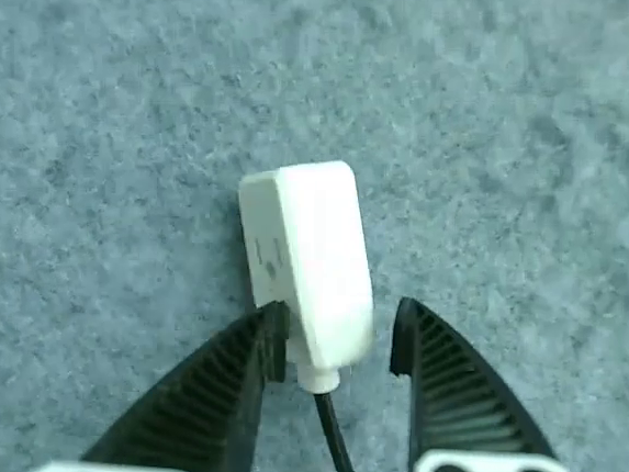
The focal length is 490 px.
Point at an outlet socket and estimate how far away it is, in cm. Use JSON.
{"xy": [304, 246], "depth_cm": 11.1}
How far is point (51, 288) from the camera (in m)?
0.135
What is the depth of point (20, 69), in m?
0.130
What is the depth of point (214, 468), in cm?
7.9
